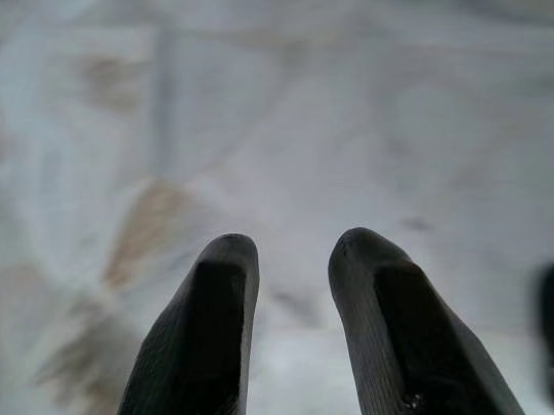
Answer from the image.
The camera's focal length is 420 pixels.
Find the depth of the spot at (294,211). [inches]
31.5in
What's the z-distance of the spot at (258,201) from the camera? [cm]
81.8cm
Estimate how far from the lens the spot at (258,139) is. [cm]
82.7cm
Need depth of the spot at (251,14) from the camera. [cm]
84.7cm
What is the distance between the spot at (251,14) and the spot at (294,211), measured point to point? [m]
0.409m
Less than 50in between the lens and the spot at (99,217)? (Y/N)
Y
